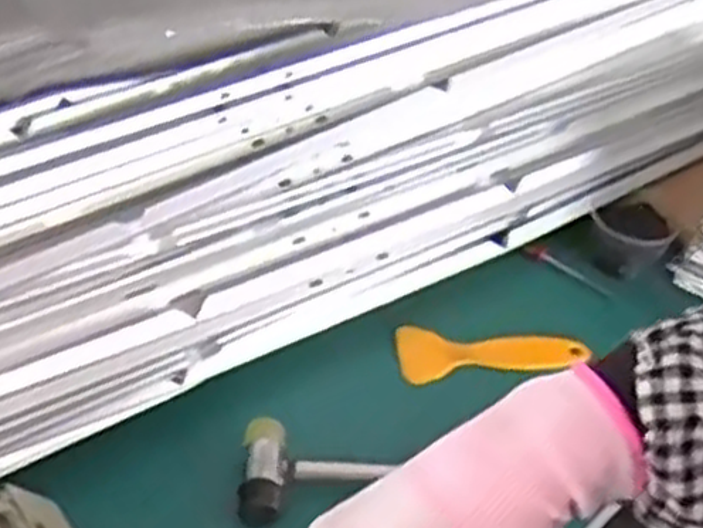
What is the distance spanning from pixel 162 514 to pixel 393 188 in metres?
0.27

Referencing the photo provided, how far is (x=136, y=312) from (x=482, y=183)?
0.899 ft

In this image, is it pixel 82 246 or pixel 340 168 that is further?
pixel 340 168

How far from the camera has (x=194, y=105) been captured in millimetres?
657

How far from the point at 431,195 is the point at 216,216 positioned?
0.16 m

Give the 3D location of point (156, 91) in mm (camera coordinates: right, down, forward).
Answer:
(-130, -115, 664)

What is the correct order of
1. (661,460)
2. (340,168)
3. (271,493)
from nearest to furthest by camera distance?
(661,460) → (271,493) → (340,168)

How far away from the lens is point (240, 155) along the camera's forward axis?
659mm

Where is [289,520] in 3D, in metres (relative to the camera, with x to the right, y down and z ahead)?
(-0.035, 0.145, 0.561)

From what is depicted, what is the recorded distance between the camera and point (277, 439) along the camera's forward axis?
1.944ft

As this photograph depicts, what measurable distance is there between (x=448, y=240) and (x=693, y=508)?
36.3cm

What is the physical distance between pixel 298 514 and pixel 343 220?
196 millimetres

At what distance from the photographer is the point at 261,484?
0.56 meters

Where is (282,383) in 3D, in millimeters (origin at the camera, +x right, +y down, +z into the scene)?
(-45, 78, 645)

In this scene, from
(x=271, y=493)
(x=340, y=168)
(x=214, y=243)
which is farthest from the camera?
(x=340, y=168)

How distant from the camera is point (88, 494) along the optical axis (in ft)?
1.95

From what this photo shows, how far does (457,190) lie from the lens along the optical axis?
708 millimetres

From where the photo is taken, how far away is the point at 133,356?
1.886 feet

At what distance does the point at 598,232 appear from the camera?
2.383ft

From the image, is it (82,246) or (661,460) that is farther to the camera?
(82,246)

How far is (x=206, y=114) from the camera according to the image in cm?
66.6

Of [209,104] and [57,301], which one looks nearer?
[57,301]

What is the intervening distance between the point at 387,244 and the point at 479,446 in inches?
12.31
